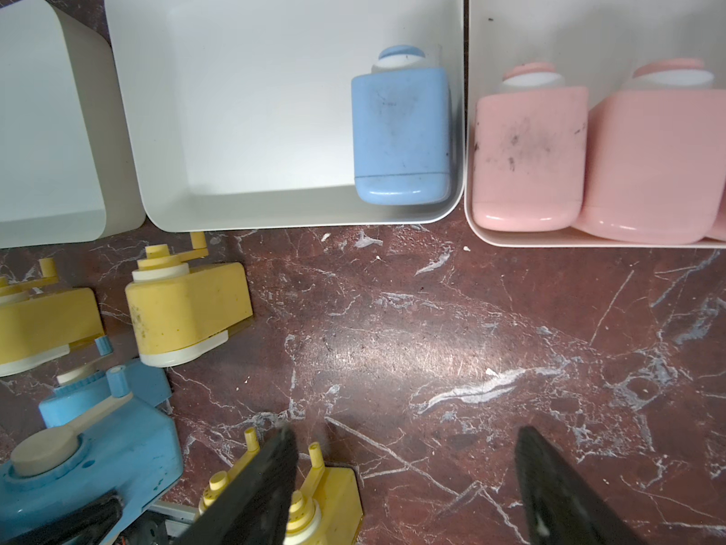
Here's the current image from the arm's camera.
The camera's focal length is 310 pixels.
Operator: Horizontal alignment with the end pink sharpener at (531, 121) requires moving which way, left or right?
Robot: right
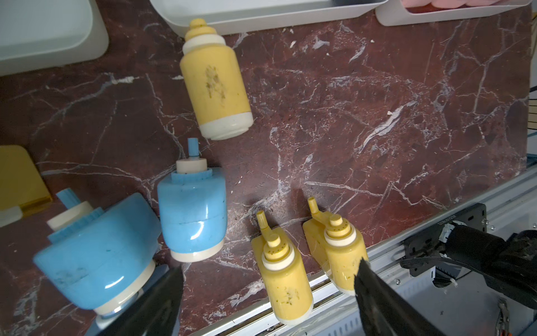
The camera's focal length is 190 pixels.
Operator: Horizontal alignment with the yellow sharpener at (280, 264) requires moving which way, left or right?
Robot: right
